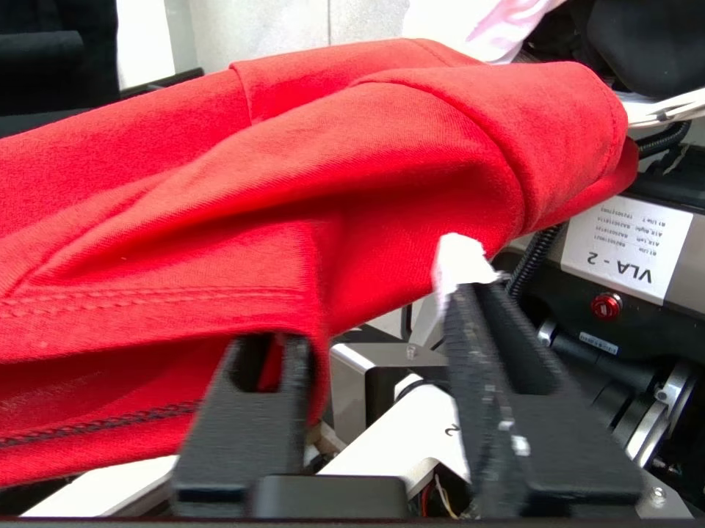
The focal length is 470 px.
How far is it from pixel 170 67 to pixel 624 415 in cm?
142.6

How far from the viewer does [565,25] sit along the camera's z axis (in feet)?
1.295

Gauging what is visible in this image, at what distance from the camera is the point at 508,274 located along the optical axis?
549 millimetres

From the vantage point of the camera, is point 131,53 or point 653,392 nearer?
point 653,392

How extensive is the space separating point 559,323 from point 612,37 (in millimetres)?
322

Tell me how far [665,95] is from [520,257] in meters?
0.236

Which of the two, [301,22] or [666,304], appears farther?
[301,22]

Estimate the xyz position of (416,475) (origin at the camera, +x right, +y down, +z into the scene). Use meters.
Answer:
(0.050, 0.165, 0.370)

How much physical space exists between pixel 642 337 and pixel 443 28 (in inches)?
14.37

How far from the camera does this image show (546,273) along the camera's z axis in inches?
21.39

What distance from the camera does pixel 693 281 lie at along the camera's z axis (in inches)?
17.07

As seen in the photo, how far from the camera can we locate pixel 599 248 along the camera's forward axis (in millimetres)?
484

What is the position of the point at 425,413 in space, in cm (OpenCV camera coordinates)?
(6.1, 12.6, 40.0)

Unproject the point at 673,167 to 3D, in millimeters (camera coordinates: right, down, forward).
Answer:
(358, -108, 536)

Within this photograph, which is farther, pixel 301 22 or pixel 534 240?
pixel 301 22

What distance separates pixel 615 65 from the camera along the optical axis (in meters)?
0.361

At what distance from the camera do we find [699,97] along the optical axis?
0.317m

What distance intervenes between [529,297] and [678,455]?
0.256m

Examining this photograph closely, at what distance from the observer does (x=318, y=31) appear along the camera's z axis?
1.050 meters

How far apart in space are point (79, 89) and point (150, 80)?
35.34 inches

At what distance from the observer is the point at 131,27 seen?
49.95 inches
